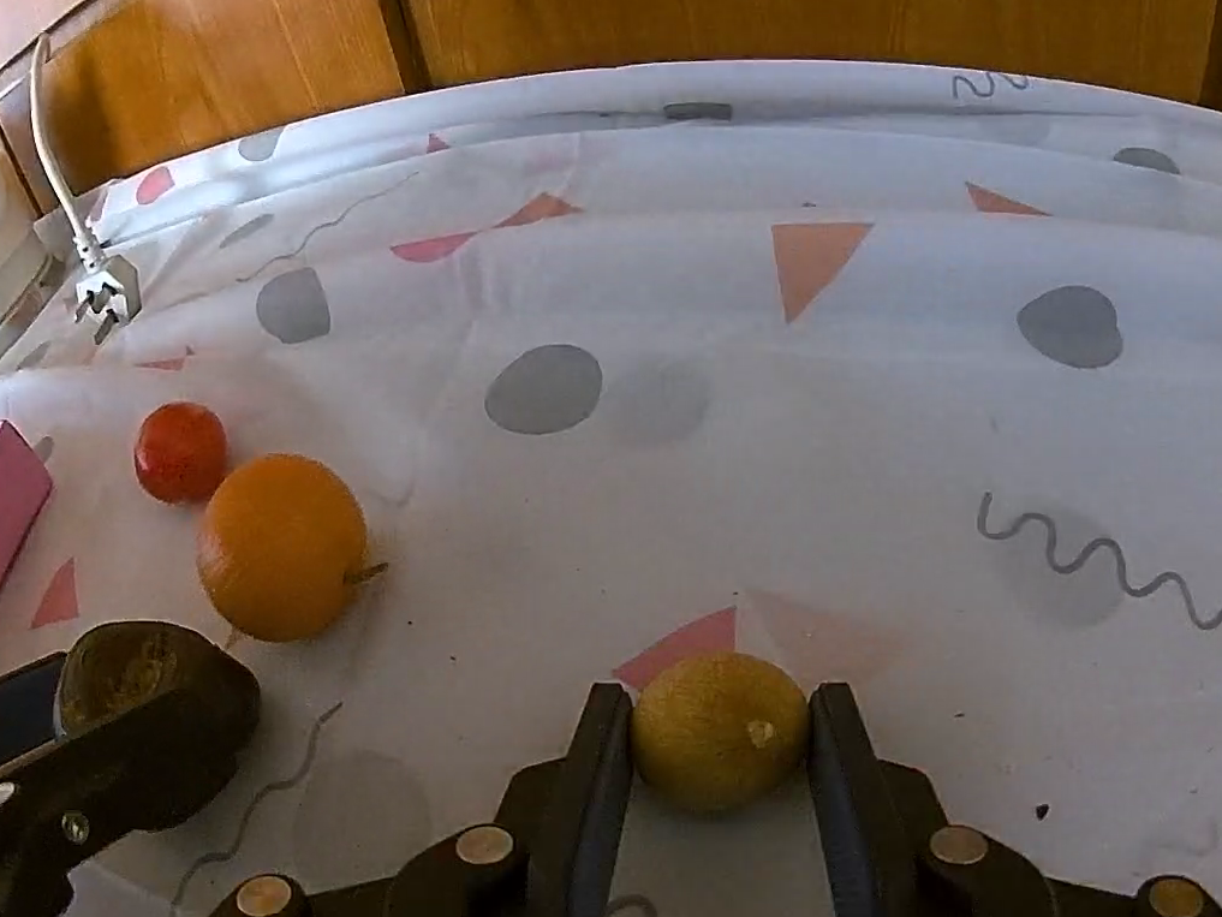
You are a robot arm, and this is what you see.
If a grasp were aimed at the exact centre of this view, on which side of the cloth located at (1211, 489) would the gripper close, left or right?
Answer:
left
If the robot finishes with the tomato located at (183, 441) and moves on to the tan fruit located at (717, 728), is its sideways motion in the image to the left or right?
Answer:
right
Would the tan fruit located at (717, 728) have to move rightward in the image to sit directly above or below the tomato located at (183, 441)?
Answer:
no
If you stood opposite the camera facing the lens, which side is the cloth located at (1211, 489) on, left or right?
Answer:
left
